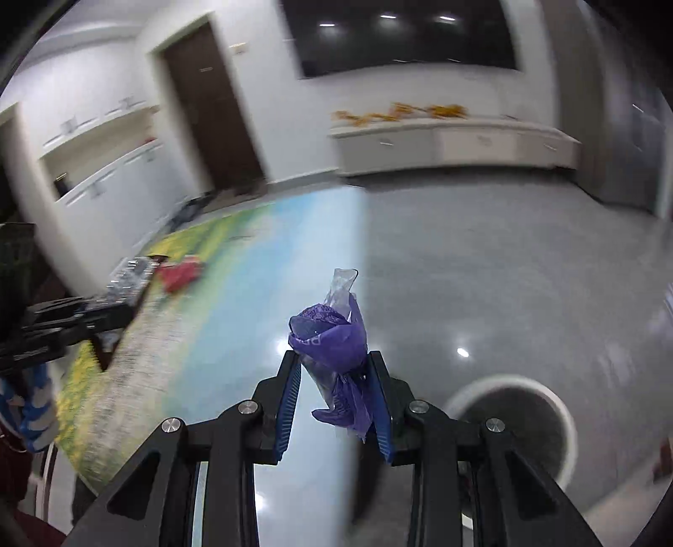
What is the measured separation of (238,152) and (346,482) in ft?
9.120

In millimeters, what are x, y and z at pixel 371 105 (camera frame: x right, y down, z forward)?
(263, -1256, 1391)

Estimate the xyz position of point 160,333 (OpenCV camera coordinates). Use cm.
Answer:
(-24.4, 5.7, 30.7)

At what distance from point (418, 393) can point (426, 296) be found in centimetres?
35.4

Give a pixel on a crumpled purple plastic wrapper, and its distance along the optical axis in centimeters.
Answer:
(330, 341), 9.5 centimeters

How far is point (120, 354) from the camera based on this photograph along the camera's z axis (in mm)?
299

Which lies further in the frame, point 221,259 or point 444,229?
point 444,229

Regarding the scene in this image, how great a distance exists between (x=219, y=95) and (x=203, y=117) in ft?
0.988

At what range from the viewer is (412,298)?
2.812 feet

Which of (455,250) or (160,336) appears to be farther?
(455,250)

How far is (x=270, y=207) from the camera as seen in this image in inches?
19.77

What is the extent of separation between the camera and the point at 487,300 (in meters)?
0.767

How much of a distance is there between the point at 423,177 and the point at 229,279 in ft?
5.292

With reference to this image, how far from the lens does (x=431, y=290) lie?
86.2 centimetres

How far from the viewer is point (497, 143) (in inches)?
46.70

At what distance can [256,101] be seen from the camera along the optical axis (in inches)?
55.75

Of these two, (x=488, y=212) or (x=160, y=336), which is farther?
(x=488, y=212)

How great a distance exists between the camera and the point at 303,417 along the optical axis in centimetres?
18.6
